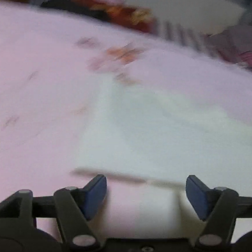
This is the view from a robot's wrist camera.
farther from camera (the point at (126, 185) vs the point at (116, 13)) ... point at (116, 13)
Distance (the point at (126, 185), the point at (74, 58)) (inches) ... 8.7
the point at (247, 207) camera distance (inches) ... 3.4
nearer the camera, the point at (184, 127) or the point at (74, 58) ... point at (184, 127)
